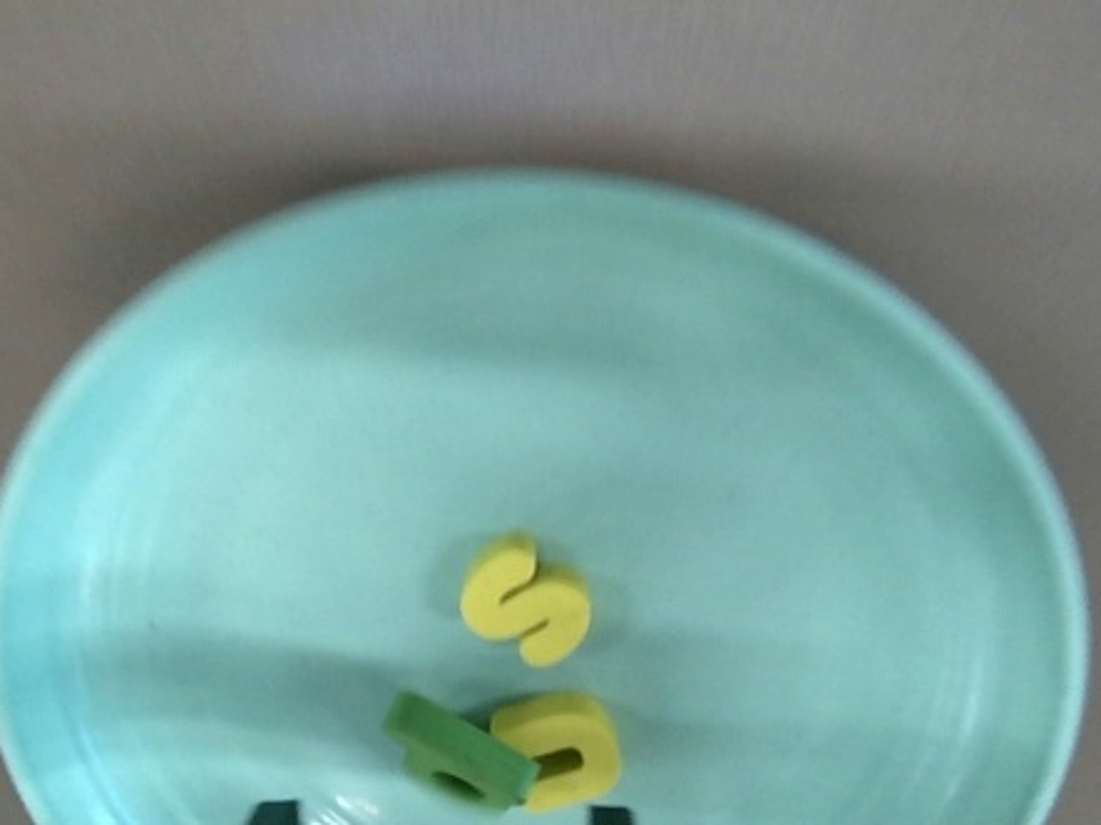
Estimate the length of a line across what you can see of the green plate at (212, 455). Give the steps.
Actual size: about 19.0 cm
Edges: (16, 784), (1035, 447)
Size in pixels = sqrt((1035 - 16)^2 + (784 - 447)^2) = 1073 px
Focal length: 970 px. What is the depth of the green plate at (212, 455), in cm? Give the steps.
Distance from the camera = focal length * actual size / size in pixels = 970 * 19.0 / 1073 = 17.2 cm
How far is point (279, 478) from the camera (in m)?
0.176
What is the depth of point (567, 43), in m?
0.151
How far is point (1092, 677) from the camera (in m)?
0.192
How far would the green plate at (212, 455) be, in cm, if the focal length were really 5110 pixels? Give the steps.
Distance from the camera = focal length * actual size / size in pixels = 5110 * 19.0 / 1073 = 90.5 cm
